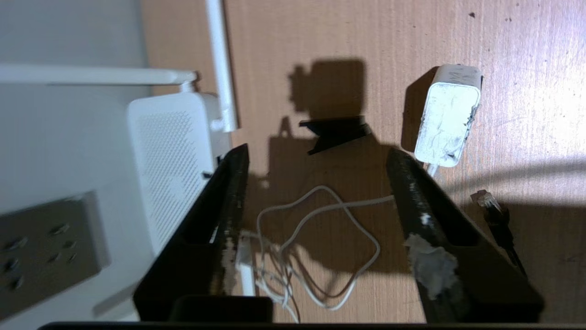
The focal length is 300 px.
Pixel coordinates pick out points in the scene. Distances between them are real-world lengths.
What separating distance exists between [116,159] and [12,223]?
11.3 centimetres

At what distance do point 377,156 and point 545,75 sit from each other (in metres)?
0.13

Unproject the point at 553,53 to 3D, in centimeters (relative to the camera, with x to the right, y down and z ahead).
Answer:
(17.6, -7.8, 19.9)

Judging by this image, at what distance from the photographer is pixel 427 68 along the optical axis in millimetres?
237

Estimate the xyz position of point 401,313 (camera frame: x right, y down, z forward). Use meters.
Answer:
(0.104, 0.141, 0.286)

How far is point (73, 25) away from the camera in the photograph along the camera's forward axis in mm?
316

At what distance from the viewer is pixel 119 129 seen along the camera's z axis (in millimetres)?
346

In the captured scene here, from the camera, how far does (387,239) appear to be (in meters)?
0.28

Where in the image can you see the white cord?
(320,238)

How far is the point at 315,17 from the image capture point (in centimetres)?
27.1

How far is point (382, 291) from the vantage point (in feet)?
0.95

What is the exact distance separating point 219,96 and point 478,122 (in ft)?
0.81

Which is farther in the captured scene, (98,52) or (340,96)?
(98,52)

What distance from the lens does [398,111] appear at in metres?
0.25

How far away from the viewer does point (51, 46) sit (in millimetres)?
297

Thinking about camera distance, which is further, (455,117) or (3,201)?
(3,201)

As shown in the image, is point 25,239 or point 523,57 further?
point 25,239

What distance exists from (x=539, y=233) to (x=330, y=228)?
171 millimetres
